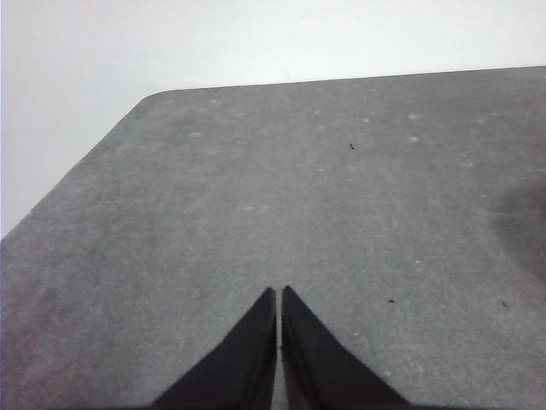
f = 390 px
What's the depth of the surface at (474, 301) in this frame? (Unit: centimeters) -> 26.1 cm
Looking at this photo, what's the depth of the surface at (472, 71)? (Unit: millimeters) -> 673 mm
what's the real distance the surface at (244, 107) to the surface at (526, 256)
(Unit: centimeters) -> 45.9 cm
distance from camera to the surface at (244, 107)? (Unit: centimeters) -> 62.8 cm
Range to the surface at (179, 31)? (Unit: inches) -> 25.7 in
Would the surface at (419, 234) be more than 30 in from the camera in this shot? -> no
